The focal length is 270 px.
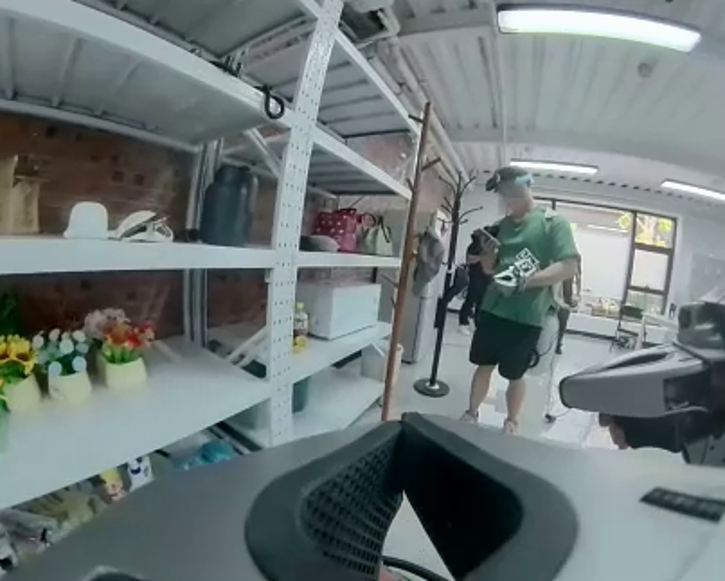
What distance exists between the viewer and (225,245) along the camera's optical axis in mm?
703

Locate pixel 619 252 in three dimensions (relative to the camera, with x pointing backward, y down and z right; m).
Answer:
(-3.827, -0.734, 4.855)

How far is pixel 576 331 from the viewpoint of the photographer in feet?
13.92

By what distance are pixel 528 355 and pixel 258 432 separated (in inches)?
56.44

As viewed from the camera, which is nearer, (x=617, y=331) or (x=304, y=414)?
(x=304, y=414)

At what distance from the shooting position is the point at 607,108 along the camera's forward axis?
1.81 meters

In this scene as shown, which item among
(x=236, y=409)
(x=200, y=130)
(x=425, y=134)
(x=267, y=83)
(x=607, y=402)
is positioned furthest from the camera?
(x=267, y=83)

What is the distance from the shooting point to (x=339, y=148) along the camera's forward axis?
951 mm

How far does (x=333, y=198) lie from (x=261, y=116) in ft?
4.09

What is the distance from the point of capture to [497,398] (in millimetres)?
1968

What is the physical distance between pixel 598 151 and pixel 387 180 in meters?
3.12

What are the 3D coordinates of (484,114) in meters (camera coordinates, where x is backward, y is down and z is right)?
(-2.688, -2.116, 1.401)

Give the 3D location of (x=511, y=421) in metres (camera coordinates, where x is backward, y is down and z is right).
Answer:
(-1.476, 0.850, 0.933)

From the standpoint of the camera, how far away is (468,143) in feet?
10.53

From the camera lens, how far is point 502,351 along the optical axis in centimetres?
136.1

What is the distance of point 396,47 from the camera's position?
1.51m

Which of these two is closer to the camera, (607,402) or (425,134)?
(607,402)

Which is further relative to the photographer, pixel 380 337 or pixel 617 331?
pixel 617 331

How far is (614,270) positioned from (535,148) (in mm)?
2943

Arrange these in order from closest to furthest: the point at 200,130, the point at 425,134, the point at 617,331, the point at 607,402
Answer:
the point at 607,402 → the point at 200,130 → the point at 425,134 → the point at 617,331

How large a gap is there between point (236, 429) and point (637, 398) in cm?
144.2

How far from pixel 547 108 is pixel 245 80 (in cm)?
294.7

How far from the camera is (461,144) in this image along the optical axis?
134.22 inches
